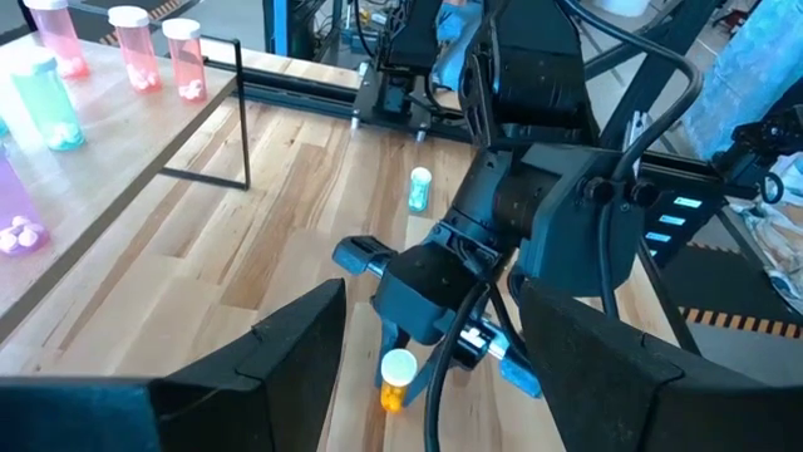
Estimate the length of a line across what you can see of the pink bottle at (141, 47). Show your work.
Real span ≈ 2.4 cm
Edge pixels: (122, 51), (152, 45)
Span in the image = √((152 − 122)² + (51 − 45)²) = 31 px
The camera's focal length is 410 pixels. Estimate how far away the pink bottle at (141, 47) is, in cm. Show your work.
Depth = focal length × real span / span in the image = 410 × 2.4 / 31 = 31.7 cm
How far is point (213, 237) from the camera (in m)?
0.437
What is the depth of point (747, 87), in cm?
245.6
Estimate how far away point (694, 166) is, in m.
0.708
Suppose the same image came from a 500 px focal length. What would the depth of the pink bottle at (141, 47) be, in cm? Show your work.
Depth = focal length × real span / span in the image = 500 × 2.4 / 31 = 38.7 cm
